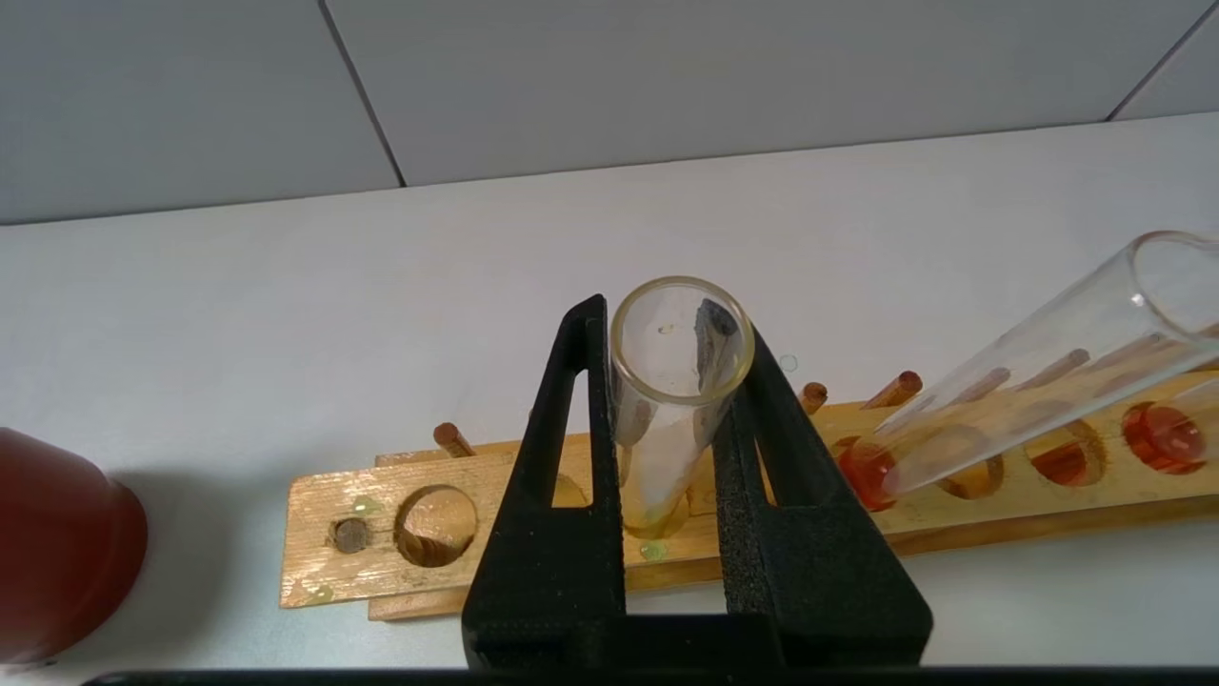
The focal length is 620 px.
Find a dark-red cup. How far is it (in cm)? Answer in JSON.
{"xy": [57, 552], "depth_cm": 20.8}
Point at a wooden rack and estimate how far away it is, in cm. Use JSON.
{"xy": [382, 494], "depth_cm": 17.4}
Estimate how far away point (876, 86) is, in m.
0.313
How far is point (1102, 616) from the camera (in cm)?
23.4
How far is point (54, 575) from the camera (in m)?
0.209
